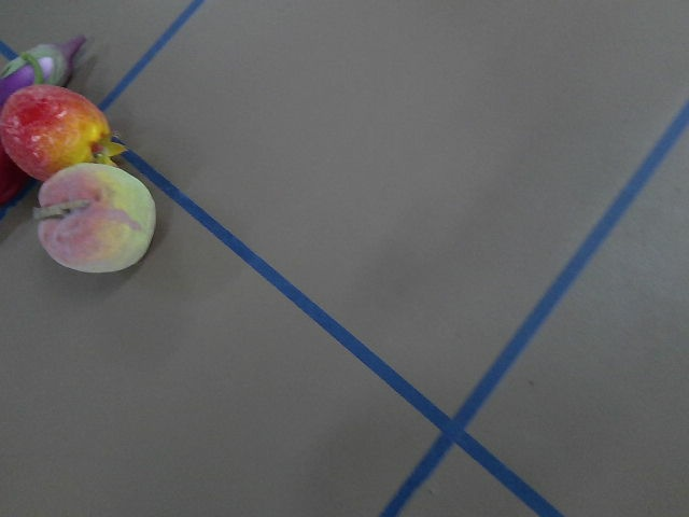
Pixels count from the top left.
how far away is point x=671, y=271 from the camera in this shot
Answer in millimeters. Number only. 335
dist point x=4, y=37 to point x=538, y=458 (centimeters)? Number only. 60.7
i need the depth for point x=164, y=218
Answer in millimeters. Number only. 407
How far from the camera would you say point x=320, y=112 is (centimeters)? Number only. 41.3
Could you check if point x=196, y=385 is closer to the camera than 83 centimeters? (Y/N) Y
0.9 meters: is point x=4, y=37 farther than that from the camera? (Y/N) N
